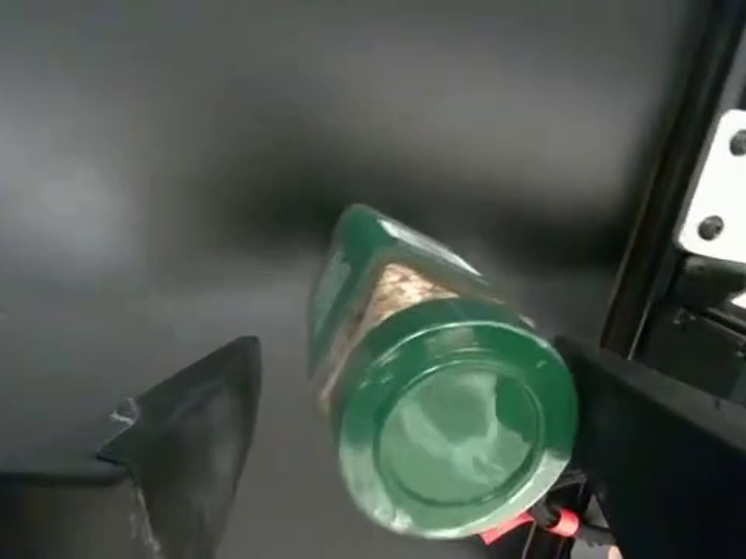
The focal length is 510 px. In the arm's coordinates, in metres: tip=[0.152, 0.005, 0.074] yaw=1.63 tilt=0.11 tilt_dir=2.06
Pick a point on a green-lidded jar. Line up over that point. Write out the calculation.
Green-lidded jar: pixel (443, 395)
Where the gripper would land: (419, 363)
Error right in the picture ≈ -0.001 m
Error up in the picture ≈ 0.005 m (measured in the arm's xy plane; from this camera angle, the point appears below the landing spot)
Picture right, in the arm's axes = (cos(yaw), sin(yaw)) = (cos(1.63), sin(1.63)) = (-0.059, 0.998)
Picture up, in the arm's axes = (-sin(yaw), cos(yaw)) = (-0.998, -0.059)
Move = error right × picture right + error up × picture up = -0.001 × (-0.059, 0.998) + 0.005 × (-0.998, -0.059) = (-0.005, -0.001) m
New position = tip + move = (0.152, 0.005) + (-0.005, -0.001) = (0.147, 0.004) m
Distance to move = √((-0.005)² + (-0.001)²) = 0.005 m
Lined up already (within 0.02 m)? 0.005 < 0.02, so yes
